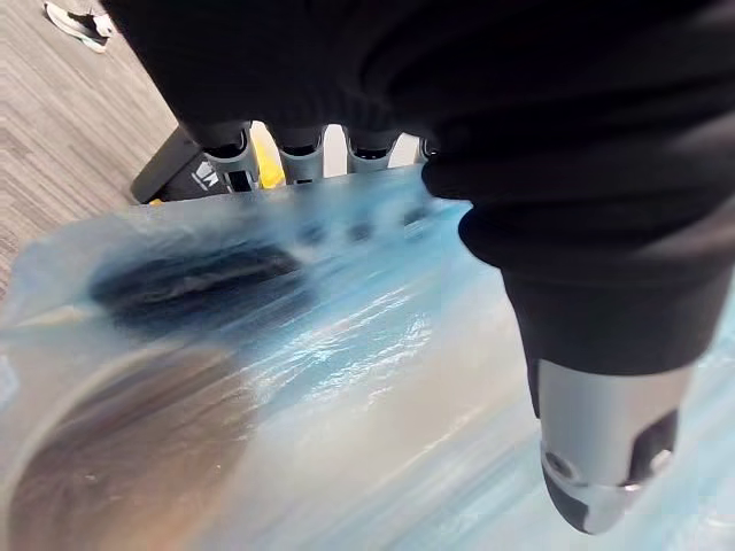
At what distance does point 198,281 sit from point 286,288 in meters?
0.028

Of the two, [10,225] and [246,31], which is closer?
[246,31]

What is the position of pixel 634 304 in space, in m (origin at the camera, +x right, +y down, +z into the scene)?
(0.034, 0.002, 0.046)

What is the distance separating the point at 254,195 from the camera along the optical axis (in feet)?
0.396

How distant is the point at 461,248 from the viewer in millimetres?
151

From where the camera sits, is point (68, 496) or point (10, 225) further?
point (10, 225)

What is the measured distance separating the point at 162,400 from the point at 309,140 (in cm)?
9.2

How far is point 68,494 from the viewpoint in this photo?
92 millimetres

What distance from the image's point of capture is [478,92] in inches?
1.67

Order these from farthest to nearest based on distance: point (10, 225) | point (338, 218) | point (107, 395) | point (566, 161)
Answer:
point (10, 225), point (338, 218), point (107, 395), point (566, 161)

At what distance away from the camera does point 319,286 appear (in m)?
0.131

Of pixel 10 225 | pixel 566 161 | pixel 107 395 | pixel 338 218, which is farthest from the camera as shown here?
pixel 10 225

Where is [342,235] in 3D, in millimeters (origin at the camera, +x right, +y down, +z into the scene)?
(-13, -19, 134)

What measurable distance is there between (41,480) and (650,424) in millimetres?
142

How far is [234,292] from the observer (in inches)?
4.63

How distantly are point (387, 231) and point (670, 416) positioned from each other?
10.3 cm

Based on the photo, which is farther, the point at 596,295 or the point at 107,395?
the point at 107,395

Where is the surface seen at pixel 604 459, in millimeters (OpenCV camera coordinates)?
(42, 32, 64)

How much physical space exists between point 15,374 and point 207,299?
0.053m

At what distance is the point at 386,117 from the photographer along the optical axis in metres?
0.061

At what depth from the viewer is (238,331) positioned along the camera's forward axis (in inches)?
4.62

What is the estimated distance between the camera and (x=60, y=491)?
92mm

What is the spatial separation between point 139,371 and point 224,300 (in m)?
0.032
